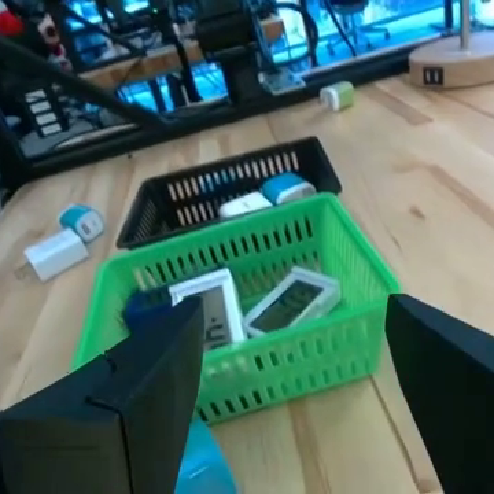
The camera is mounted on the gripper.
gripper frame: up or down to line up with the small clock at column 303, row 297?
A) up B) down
B)
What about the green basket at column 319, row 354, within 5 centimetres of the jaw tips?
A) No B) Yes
A)
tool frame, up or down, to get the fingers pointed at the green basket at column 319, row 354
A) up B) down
B)
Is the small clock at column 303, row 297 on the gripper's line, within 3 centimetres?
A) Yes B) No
B)
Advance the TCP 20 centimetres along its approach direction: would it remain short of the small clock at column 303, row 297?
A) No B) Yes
A)
